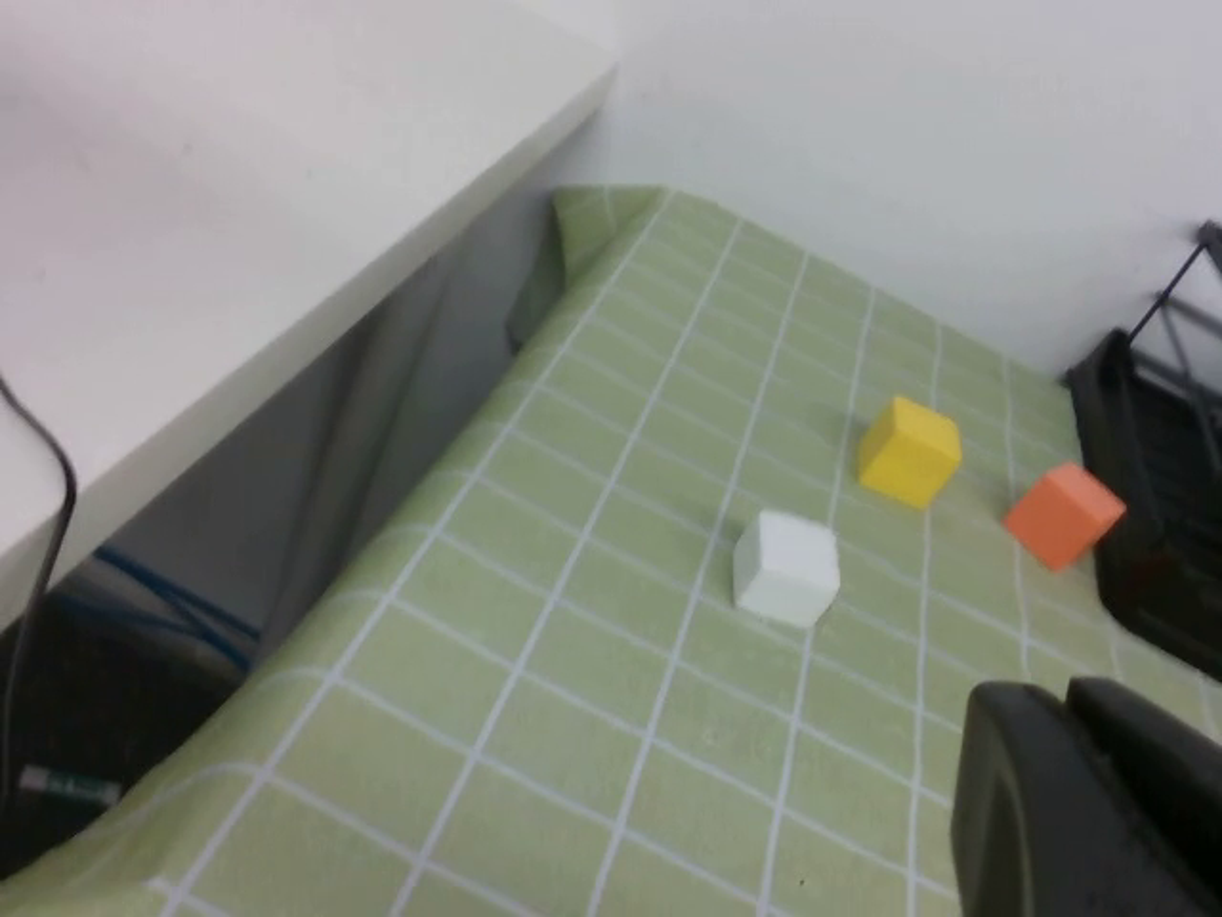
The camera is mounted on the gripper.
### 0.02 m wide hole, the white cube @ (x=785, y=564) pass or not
nope

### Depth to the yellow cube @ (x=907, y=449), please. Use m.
0.571 m

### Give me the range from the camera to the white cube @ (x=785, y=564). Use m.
0.455 m

